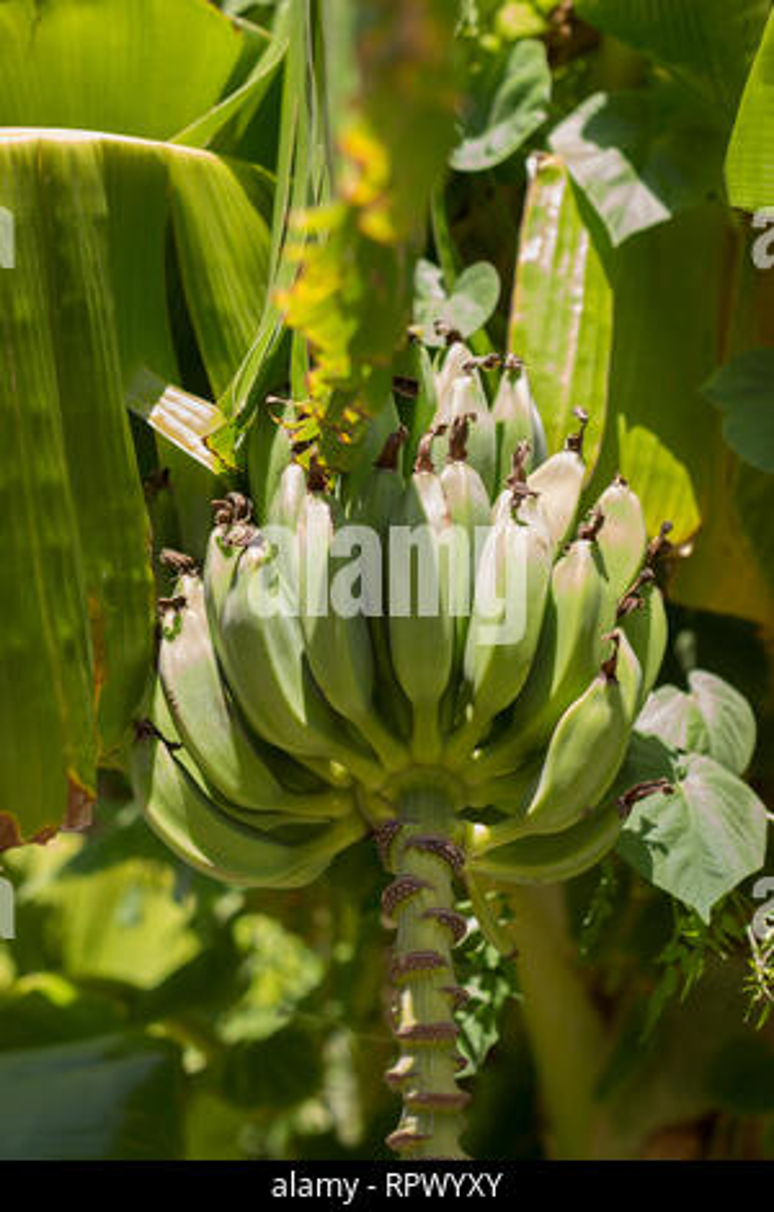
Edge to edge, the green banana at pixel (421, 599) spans 0.03 metres.
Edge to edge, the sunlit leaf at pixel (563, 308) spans 0.06 metres.
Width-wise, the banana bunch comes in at 0.24 metres.
